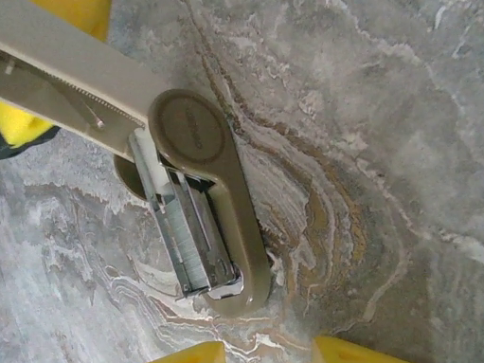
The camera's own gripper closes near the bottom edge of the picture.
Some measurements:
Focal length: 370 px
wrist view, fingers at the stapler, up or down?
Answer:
Up
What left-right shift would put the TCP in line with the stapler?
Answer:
5.3 centimetres left
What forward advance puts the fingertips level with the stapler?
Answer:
1.7 centimetres
